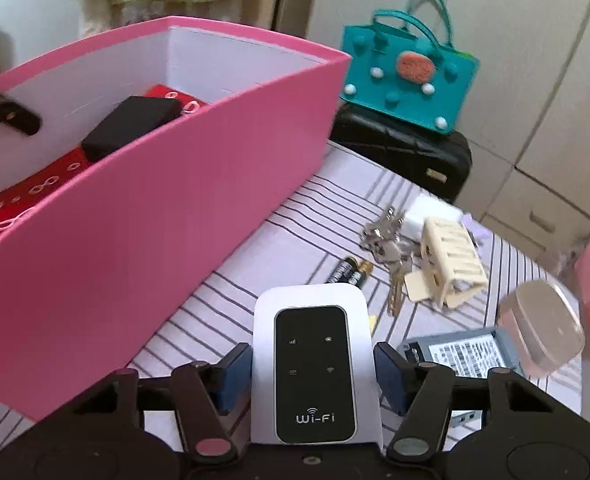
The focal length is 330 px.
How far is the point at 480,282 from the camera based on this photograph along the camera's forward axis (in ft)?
0.584

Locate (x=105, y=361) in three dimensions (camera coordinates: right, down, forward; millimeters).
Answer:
(-92, 55, 135)

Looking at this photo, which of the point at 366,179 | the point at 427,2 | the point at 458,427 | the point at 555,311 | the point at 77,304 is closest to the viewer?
the point at 77,304

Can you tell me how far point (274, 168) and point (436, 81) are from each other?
63.6cm

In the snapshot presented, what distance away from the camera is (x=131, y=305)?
140 mm

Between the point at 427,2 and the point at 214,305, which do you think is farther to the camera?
the point at 427,2

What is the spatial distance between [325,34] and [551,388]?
98.4 centimetres

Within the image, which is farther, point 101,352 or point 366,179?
point 366,179

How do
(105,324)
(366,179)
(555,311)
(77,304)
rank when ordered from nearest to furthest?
(77,304) < (105,324) < (555,311) < (366,179)

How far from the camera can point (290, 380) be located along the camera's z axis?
0.129 m

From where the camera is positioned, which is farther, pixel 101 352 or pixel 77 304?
pixel 101 352

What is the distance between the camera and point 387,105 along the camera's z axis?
74.2 centimetres

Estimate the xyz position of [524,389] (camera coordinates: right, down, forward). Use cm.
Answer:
(6.0, 3.8, 6.7)

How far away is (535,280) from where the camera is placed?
217 mm

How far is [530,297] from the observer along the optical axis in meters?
0.203

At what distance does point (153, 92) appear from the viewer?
1.043ft

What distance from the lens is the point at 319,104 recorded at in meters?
0.213

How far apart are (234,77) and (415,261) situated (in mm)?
234

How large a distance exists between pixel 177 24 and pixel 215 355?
12.56 inches

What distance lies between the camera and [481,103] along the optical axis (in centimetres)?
76.3

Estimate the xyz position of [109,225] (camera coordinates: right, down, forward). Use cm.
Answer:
(-6.6, -0.6, 10.7)

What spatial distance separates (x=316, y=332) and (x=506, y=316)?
0.156 metres

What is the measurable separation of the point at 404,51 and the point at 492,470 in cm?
78.7
